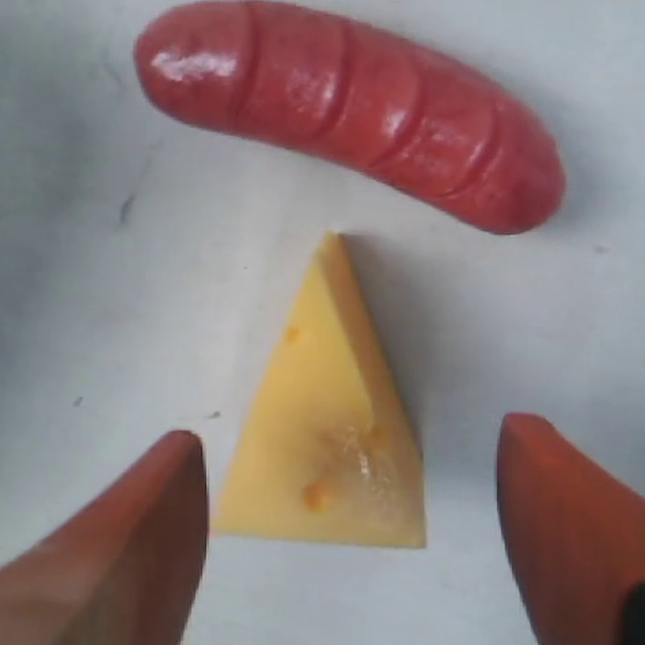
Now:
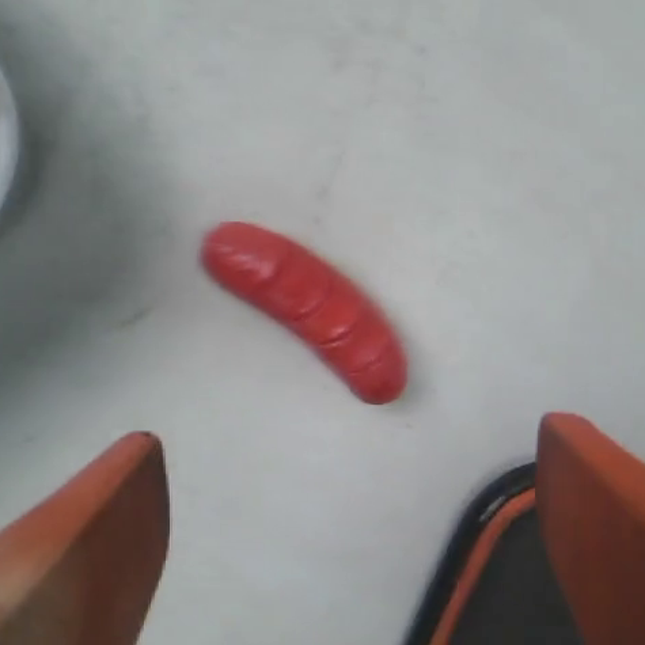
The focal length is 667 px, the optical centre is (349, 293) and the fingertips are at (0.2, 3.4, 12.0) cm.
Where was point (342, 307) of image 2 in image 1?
[382, 85]
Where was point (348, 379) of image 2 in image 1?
[448, 208]
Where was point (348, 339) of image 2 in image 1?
[419, 139]
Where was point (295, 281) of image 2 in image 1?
[282, 71]
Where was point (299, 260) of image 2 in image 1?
[275, 29]
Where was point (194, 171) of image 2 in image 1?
out of view
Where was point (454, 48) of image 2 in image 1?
out of view
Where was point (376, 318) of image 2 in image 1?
[457, 80]
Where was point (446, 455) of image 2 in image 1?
out of view
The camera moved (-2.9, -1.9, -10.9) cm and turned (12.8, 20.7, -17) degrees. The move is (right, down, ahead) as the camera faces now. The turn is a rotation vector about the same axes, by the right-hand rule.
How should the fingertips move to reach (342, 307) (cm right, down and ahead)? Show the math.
In image 1: (382, 85)
Lens distortion: small
With the camera's turn undone = (382, 85) rotated by (-12.8, -20.7, 17) degrees = (179, 218)
Shift in x = 179 - 342 = -163 px
Pixels from centre = 179 - 349 = -170 px
Depth = (focal length * move right - pixels from centre * move ahead) / shift = (667 * (-2.9) - (-170) * (-10.9)) / (-163) = (-1934.3 - 1853) / (-163) = -3787.3 / (-163) = 23.2 cm
Right of the camera = (x - centre x) * depth / focal length = (342 - 349) * 23.2 / 667 = -0.2 cm
Down from the camera = (y - centre y) * depth / focal length = (307 - 293) * 23.2 / 667 = 0.5 cm
Offset = (right, down, depth) - fingertips = (-0.2, 0.5, 23.2) - (0.2, 3.4, 12.0) = (-0.4, -2.9, 11.2) cm
Would the fingertips close on that exact spot? no
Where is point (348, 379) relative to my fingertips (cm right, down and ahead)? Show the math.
In image 1: (448, 208)
Lens distortion: small
With the camera's turn undone = (448, 208) rotated by (-12.8, -20.7, 17) degrees = (205, 354)
Shift in x = 205 - 348 = -143 px
Pixels from centre = 205 - 349 = -144 px
Depth = (focal length * move right - pixels from centre * move ahead) / shift = (667 * (-2.9) - (-144) * (-10.9)) / (-143) = (-1934.3 - 1569.6) / (-143) = -3503.9 / (-143) = 24.5 cm
Right of the camera = (x - centre x) * depth / focal length = (348 - 349) * 24.5 / 667 = 0.0 cm
Down from the camera = (y - centre y) * depth / focal length = (379 - 293) * 24.5 / 667 = 3.2 cm
Offset = (right, down, depth) - fingertips = (0.0, 3.2, 24.5) - (0.2, 3.4, 12.0) = (-0.2, -0.2, 12.5) cm
Would the fingertips close on that exact spot? no
